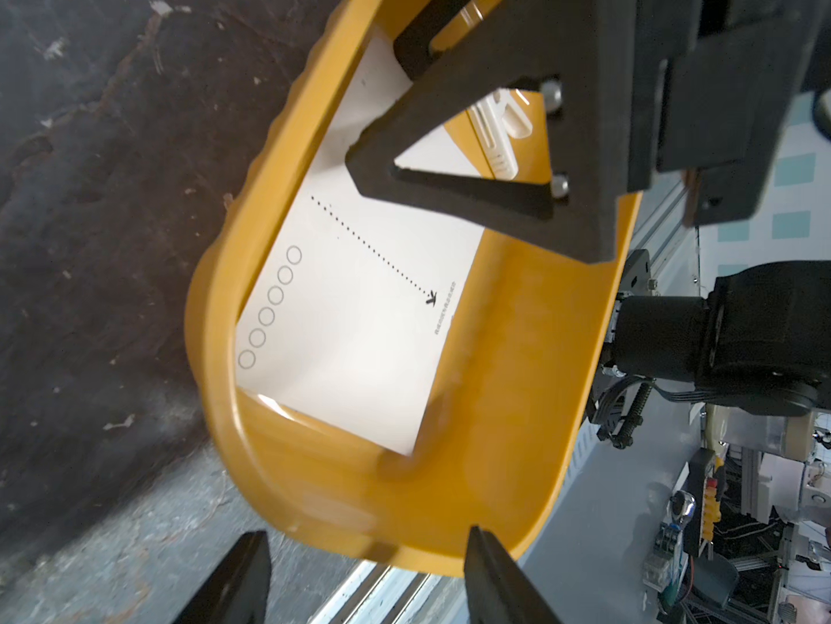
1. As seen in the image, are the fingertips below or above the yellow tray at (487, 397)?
In the image, the fingertips are below the yellow tray at (487, 397).
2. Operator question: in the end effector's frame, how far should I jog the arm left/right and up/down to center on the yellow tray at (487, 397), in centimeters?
It's 6.2 centimeters to the right and 2.5 centimeters down.
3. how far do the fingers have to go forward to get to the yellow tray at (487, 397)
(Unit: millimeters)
I'd say 98 millimeters.
